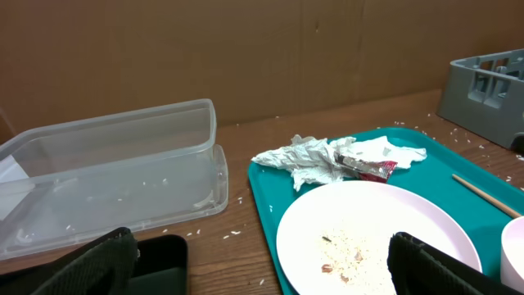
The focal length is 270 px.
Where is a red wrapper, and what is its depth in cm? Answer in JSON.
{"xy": [364, 170], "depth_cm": 35.1}
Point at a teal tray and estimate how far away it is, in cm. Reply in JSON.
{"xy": [426, 179], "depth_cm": 36.5}
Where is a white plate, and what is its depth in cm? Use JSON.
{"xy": [361, 201], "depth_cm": 32.7}
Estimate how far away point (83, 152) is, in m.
0.45
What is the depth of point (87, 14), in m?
0.47
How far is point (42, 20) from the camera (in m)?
0.46
